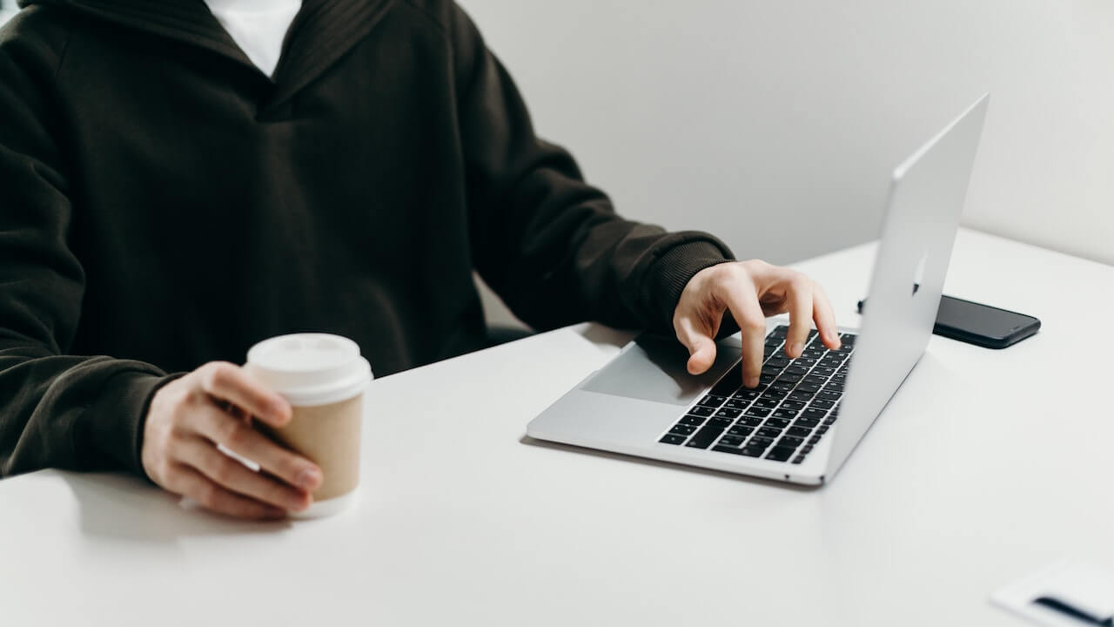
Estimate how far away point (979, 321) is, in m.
1.013
